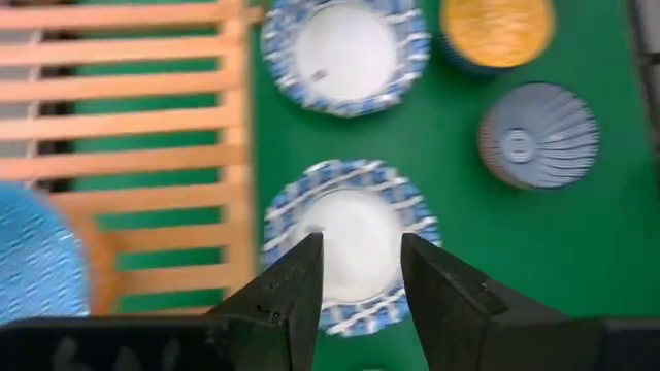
In order to align with the light blue bowl seen at x=44, y=284, should the arm translate left or right?
Answer:
left
What forward distance along the gripper's pointing direction separates the fingertips from the light blue bowl seen at x=44, y=284?
Answer:
approximately 4.8 centimetres
Which one, up or down in the camera frame, makes the tool point straight at the light blue bowl seen at x=44, y=284?
Answer:
down
